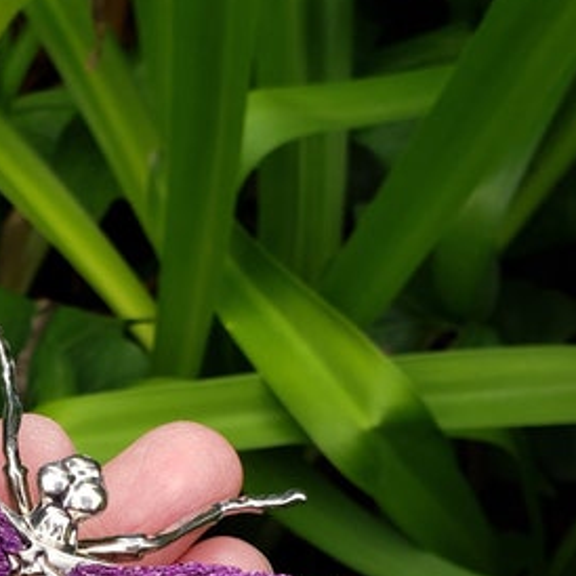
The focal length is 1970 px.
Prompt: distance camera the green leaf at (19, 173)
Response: approximately 0.401 metres

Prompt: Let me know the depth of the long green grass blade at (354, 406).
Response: approximately 0.356 metres

